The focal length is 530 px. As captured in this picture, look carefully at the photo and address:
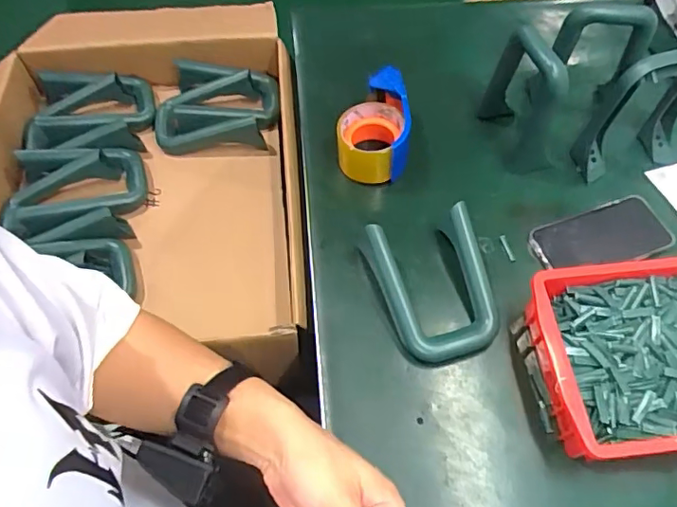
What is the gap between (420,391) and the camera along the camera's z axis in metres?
0.55

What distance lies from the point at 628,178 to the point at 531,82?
0.624ft

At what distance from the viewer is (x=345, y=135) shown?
67.1 centimetres

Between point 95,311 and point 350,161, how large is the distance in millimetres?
343

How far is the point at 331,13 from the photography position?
83.2cm

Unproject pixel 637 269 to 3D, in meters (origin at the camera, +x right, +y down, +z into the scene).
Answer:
(0.308, 0.016, 0.538)

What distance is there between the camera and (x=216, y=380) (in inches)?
17.32

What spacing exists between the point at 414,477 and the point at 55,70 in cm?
79.1

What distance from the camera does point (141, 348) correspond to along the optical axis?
45.4 centimetres

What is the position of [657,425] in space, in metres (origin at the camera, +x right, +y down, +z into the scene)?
(0.293, 0.158, 0.482)

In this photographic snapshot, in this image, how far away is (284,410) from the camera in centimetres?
41.5

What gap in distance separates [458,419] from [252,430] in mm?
221

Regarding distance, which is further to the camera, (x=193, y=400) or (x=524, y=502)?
(x=524, y=502)

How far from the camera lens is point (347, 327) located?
0.60 m

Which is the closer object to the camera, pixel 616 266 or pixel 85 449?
pixel 85 449

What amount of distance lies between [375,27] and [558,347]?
55.1 centimetres

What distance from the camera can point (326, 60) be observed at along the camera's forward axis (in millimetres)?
784

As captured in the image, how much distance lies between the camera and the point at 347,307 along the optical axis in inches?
23.98

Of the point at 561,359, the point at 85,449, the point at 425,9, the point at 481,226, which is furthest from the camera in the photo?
the point at 425,9

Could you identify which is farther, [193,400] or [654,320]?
[654,320]

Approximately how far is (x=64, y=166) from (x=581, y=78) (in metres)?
0.77

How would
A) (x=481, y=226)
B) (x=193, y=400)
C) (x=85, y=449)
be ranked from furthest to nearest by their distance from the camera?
1. (x=481, y=226)
2. (x=193, y=400)
3. (x=85, y=449)

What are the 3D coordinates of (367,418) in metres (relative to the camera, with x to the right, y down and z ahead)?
(0.030, 0.169, 0.550)
